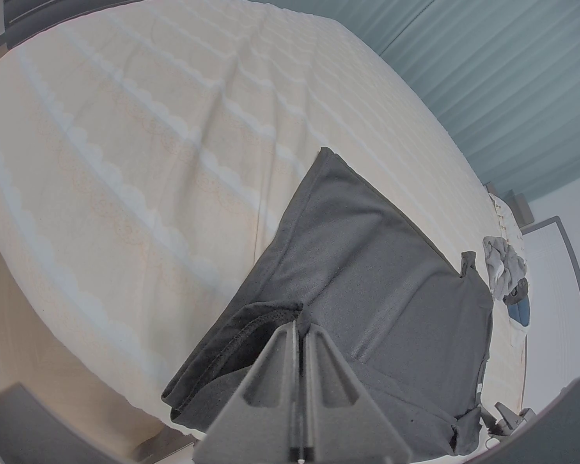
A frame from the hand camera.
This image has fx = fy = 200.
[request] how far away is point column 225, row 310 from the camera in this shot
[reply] 13.9 cm
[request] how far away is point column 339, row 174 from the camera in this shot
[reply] 23.9 cm
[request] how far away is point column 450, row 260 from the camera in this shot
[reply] 34.2 cm
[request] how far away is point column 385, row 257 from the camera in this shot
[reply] 23.2 cm
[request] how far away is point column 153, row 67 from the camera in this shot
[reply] 17.1 cm
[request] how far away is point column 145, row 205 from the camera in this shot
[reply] 13.5 cm
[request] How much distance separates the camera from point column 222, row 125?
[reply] 19.1 cm
